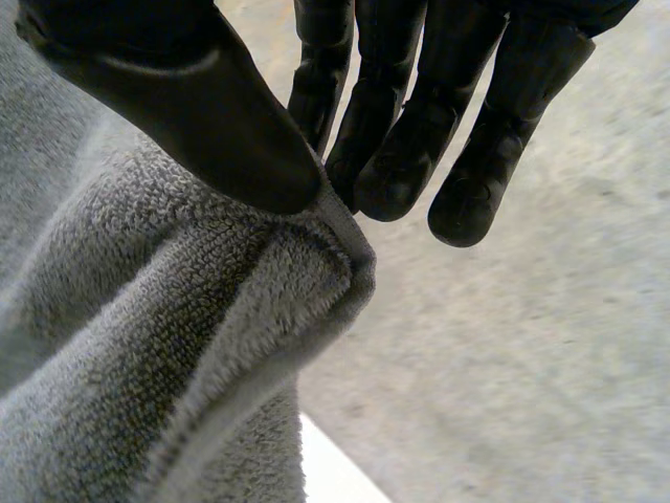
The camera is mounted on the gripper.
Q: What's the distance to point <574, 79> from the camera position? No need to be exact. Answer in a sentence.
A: From the lens, point <574, 79> is about 59 cm away.
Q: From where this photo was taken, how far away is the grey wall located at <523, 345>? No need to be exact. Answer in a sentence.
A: From the lens, the grey wall located at <523, 345> is about 59 cm away.
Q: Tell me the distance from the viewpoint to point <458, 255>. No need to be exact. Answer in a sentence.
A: The depth of point <458, 255> is 64 cm.
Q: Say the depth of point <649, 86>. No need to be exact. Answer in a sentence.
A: The range from the camera to point <649, 86> is 55 cm.
